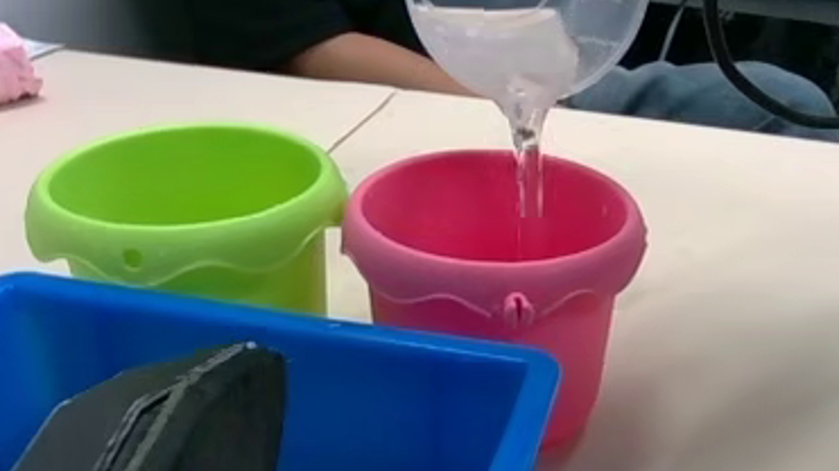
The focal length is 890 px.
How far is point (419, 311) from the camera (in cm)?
30.6
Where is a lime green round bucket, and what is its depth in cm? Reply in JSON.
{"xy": [263, 218], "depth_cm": 32.3}
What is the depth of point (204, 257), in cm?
31.3
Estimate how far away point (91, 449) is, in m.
0.067
